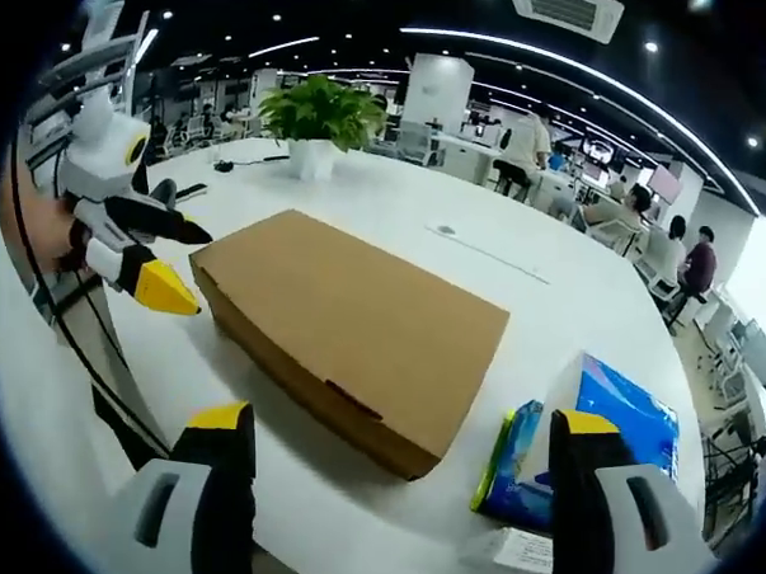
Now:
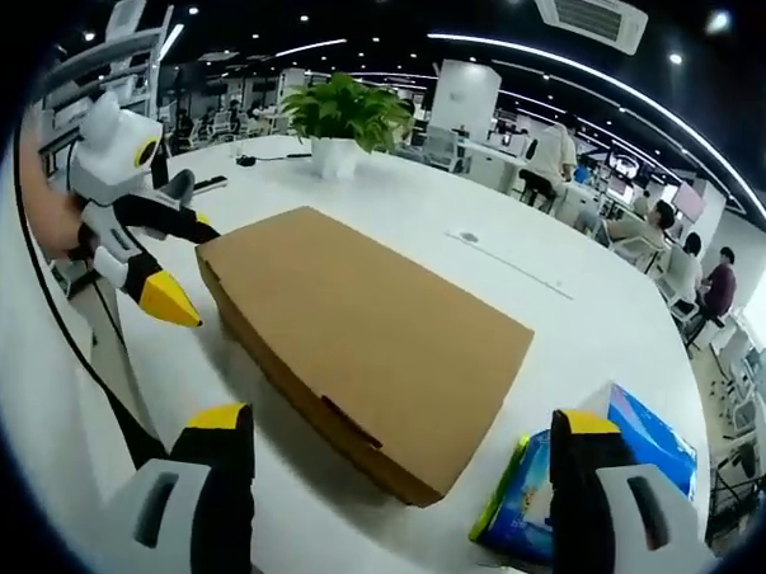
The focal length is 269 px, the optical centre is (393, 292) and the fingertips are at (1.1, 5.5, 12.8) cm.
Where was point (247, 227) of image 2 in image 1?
[238, 233]
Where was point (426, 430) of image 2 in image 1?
[419, 403]
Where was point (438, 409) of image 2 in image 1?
[428, 385]
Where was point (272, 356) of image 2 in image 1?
[276, 350]
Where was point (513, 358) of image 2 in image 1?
[492, 338]
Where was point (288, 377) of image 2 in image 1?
[291, 368]
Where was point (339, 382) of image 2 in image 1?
[339, 368]
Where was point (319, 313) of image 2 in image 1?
[315, 308]
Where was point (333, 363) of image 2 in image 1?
[332, 352]
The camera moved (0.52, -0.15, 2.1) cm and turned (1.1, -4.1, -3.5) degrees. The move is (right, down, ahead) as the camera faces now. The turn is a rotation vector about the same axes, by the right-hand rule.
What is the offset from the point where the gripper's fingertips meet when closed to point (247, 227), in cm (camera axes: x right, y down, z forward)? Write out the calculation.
In image 1: (238, 233)
Lens distortion: too large to triangulate
Estimated depth ~ 25.6 cm
Right of the camera ~ -16.1 cm
Down from the camera ~ -7.0 cm
Offset = (right, down, depth) - fingertips = (-16.1, -7.0, 25.6) - (1.1, 5.5, 12.8) = (-17.2, -12.5, 12.8) cm
Would closing now pinch that exact spot? no
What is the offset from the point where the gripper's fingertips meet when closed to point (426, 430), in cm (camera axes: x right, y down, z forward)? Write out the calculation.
In image 1: (419, 403)
Lens distortion: too large to triangulate
Estimated depth ~ 12.6 cm
Right of the camera ~ 1.7 cm
Down from the camera ~ 7.2 cm
Offset = (right, down, depth) - fingertips = (1.7, 7.2, 12.6) - (1.1, 5.5, 12.8) = (0.6, 1.7, -0.2) cm
Would closing now pinch that exact spot? maybe
